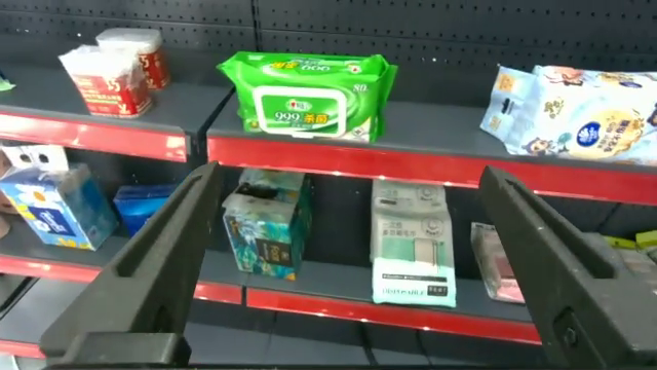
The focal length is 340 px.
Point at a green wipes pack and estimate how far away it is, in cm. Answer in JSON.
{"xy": [311, 96], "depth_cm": 40.5}
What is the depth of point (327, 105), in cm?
41.1
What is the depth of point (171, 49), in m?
0.679
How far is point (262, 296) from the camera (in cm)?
70.9
